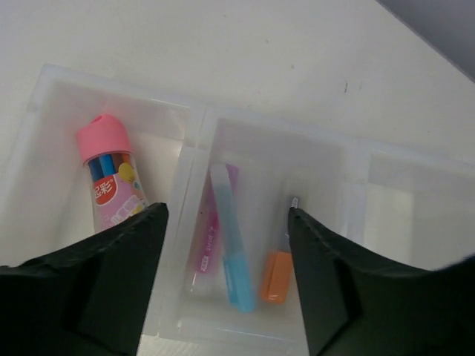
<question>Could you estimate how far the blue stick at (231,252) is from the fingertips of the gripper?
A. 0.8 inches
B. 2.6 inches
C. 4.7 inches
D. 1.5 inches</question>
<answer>C.</answer>
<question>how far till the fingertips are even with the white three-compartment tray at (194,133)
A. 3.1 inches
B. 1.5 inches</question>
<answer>A.</answer>
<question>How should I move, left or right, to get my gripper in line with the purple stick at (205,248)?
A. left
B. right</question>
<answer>A.</answer>
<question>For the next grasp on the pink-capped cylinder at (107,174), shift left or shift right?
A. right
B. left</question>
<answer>B.</answer>
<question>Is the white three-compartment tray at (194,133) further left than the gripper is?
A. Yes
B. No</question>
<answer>A.</answer>
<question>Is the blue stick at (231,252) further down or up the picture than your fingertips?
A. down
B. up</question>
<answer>A.</answer>
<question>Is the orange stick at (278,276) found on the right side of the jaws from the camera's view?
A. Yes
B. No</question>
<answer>A.</answer>
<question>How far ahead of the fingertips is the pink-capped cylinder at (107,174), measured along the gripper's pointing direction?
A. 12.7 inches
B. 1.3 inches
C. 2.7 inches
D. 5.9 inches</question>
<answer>C.</answer>
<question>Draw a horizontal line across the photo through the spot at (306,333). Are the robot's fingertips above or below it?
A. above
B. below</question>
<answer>A.</answer>
